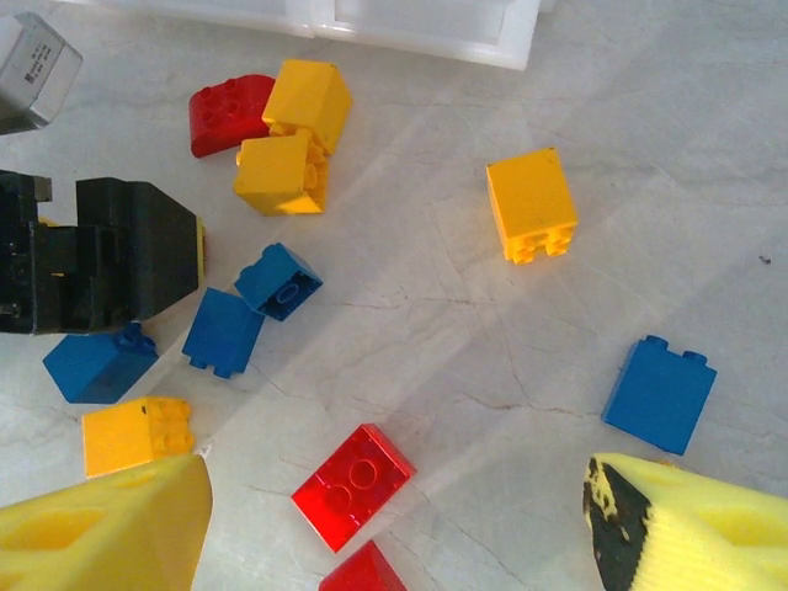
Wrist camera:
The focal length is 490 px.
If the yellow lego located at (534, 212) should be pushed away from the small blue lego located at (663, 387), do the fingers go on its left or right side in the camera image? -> Right.
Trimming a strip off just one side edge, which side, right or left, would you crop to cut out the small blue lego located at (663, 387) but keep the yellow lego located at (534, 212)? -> Right.
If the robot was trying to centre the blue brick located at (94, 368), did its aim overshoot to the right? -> Yes.
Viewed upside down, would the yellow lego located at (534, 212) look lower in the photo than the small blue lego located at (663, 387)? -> Yes.
